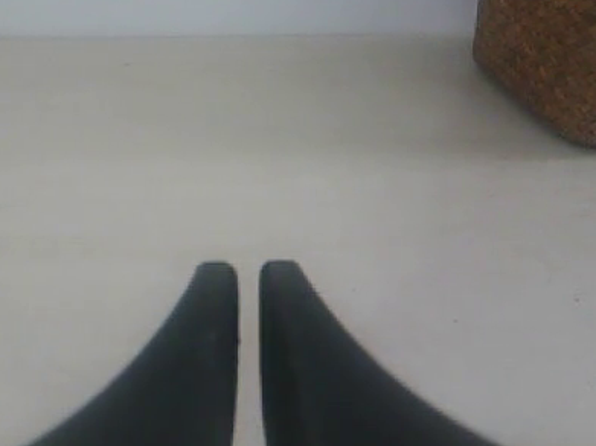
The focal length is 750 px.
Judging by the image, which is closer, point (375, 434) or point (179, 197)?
point (375, 434)

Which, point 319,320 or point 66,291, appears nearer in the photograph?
point 319,320

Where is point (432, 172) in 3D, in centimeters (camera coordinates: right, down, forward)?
(8.9, -3.4, 50.3)

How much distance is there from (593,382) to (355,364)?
12.38 inches

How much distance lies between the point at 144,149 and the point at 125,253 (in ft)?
0.369

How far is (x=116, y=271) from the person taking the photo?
0.418 metres

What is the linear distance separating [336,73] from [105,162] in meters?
0.218

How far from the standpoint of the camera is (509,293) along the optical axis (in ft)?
1.351

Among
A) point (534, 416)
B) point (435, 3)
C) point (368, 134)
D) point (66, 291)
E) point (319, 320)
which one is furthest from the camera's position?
point (435, 3)

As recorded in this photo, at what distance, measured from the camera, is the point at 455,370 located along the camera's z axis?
36.8 centimetres

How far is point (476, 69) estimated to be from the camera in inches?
24.82

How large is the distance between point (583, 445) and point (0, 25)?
0.585m

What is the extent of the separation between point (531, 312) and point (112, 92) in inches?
14.21

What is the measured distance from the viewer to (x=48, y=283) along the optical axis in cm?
40.9

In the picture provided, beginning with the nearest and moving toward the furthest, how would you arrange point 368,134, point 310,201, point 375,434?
point 375,434, point 310,201, point 368,134

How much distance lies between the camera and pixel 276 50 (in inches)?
25.90

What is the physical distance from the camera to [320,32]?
69.0 centimetres

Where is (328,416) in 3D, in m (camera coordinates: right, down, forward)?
(0.003, 0.017, 0.071)

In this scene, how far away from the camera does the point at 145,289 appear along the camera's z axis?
406 mm

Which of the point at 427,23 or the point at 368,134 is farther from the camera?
the point at 427,23

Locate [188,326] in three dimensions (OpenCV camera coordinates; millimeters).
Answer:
(-13, 12, 92)

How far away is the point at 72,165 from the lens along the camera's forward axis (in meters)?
0.504
